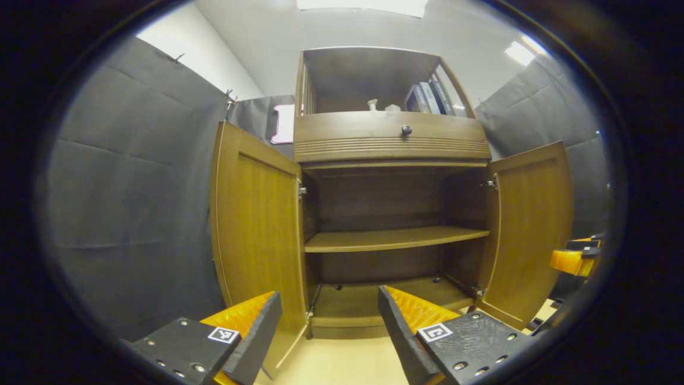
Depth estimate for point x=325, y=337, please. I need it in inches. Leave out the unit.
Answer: 17.3
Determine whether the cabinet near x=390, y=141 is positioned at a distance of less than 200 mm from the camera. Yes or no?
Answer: No.
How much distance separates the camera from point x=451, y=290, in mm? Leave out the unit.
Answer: 568
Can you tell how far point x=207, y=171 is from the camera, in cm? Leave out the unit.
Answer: 87.4
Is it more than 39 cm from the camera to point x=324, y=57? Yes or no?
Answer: Yes.
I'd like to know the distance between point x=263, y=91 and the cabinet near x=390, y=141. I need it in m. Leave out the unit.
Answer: 2.932
